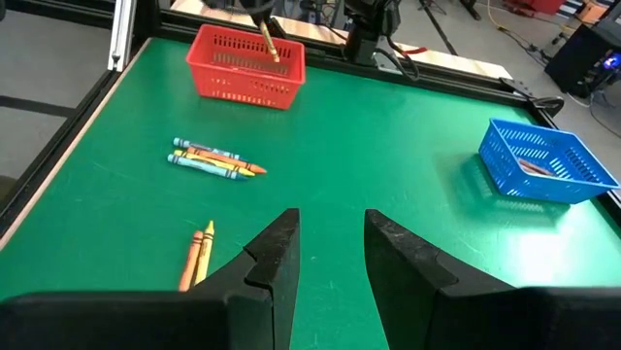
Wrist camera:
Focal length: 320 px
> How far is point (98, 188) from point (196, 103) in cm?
approx. 17.0 cm
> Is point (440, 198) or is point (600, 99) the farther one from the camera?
point (600, 99)
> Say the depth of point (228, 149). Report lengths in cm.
approx. 38.4 cm
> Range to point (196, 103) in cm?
approx. 42.8 cm
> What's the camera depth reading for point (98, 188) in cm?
approx. 31.1 cm
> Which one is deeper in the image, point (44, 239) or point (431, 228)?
point (431, 228)
